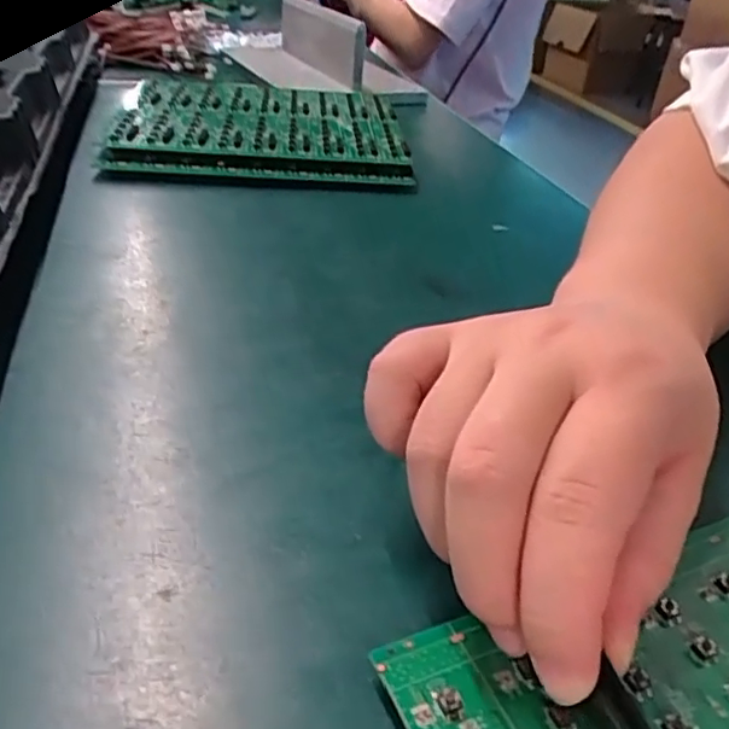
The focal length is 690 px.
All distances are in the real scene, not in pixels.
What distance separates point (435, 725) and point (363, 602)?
41 millimetres

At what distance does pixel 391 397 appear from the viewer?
186 mm

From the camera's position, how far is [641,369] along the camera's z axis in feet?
0.533

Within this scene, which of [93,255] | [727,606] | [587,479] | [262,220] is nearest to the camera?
[587,479]

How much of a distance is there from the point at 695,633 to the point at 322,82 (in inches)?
23.11

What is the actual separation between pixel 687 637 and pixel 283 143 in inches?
14.43

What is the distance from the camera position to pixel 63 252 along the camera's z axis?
1.105ft

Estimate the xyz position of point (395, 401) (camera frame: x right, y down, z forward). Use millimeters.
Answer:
(8, 10, 186)

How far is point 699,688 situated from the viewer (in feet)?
0.540

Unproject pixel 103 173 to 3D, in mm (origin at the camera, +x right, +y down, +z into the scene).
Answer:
(-156, -114, 414)

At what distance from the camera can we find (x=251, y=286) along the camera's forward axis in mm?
326

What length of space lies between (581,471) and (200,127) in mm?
391

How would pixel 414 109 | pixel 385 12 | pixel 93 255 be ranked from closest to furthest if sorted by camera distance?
pixel 93 255 → pixel 414 109 → pixel 385 12

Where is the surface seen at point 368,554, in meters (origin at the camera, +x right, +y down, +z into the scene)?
(0.001, 0.055, 0.201)

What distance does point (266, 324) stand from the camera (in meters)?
0.301

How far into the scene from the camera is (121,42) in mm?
668

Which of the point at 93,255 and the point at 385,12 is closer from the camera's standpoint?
the point at 93,255

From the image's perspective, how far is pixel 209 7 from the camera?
0.982 metres

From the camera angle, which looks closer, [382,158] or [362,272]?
[362,272]

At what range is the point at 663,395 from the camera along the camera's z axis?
160 mm

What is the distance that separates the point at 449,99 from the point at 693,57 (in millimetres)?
776

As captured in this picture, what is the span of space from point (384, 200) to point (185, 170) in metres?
0.123
